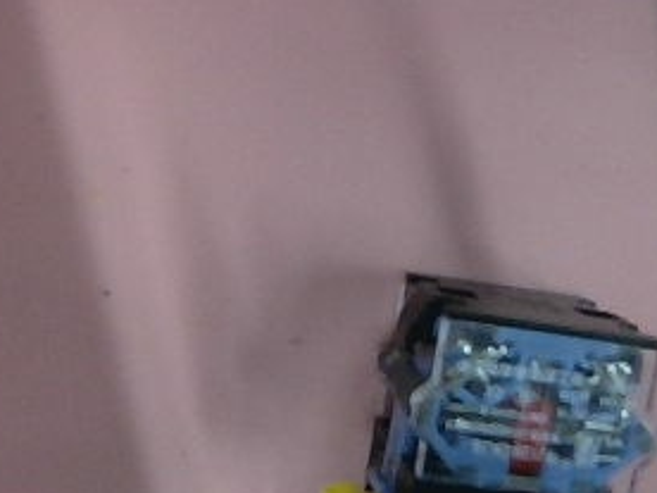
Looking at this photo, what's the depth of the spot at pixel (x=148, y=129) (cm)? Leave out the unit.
17.3
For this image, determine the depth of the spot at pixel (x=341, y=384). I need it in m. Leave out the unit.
0.187
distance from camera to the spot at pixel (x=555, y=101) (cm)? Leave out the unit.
18.0
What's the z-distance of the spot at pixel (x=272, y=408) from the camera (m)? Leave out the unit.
0.186
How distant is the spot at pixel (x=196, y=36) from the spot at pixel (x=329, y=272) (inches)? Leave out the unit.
1.7
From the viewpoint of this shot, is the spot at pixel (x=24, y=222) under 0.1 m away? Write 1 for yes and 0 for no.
0
